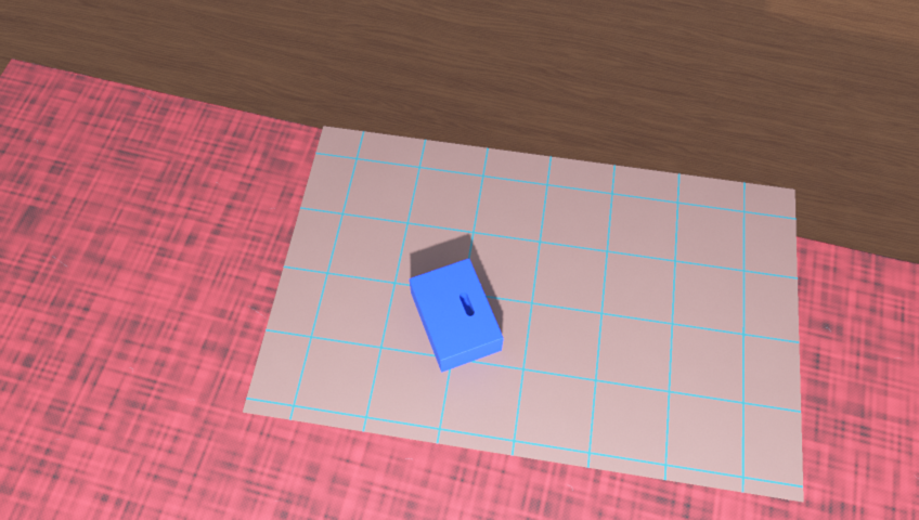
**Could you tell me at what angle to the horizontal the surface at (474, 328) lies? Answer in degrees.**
0

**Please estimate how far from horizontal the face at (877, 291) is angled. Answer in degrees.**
0

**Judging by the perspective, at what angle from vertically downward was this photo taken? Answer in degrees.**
26

